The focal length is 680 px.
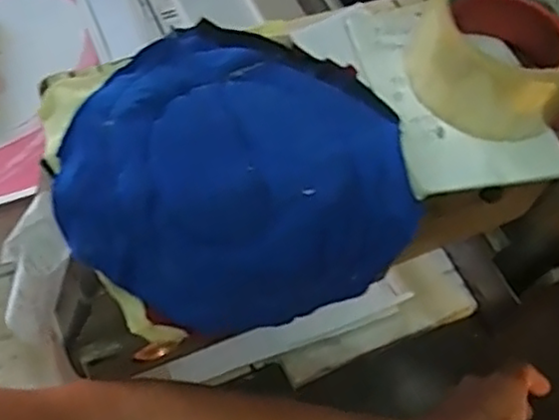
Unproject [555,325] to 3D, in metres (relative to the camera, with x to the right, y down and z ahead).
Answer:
(0.258, 0.108, 0.660)

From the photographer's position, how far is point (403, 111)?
1.252ft

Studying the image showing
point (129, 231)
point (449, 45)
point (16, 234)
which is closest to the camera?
point (129, 231)

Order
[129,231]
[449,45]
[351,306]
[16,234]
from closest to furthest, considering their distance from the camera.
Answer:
[129,231] → [449,45] → [16,234] → [351,306]

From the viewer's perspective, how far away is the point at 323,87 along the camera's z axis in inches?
14.66

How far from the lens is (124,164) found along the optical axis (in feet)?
1.104

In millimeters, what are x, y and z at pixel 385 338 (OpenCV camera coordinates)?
(93, 114, 615)

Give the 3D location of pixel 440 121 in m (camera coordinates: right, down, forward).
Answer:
(0.090, -0.050, 0.383)

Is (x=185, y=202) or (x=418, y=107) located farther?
(x=418, y=107)

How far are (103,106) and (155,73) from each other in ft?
0.114

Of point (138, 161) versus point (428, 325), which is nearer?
point (138, 161)

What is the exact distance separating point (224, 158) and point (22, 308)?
14.4 cm

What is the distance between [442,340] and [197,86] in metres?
0.385

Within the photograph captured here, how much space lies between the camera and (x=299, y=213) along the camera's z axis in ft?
1.125

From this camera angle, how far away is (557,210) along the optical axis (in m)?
0.575

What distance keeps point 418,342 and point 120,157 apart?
0.391 meters

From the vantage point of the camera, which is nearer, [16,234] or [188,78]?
[188,78]

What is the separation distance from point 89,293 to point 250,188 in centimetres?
11.2

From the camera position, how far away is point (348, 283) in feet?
1.164

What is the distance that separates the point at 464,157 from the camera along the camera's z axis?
372 millimetres

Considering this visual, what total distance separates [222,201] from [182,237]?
27 millimetres

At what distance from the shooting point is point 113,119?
347mm

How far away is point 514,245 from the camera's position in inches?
23.89
